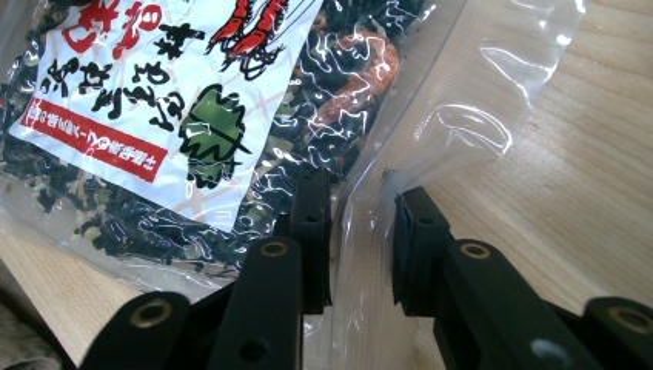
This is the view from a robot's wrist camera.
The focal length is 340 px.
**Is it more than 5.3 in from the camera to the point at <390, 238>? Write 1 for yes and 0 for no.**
0

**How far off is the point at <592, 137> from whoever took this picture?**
4.2 in

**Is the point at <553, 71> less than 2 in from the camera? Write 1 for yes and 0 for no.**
0

